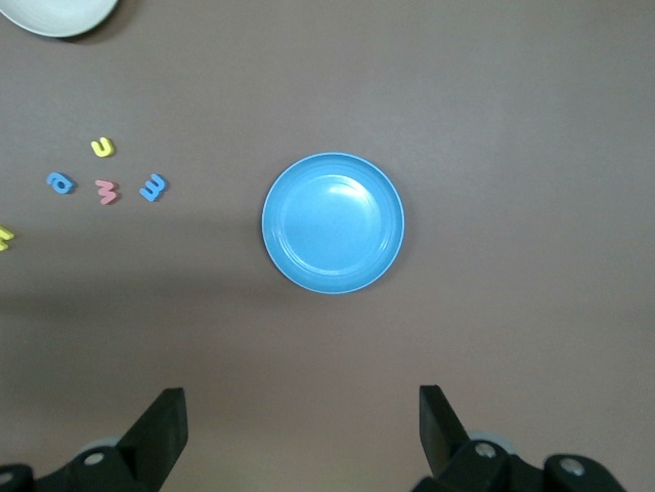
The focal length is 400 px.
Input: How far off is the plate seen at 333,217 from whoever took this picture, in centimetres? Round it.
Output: Somewhere near 57 centimetres.
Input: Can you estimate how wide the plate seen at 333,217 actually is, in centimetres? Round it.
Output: 20 centimetres or so.
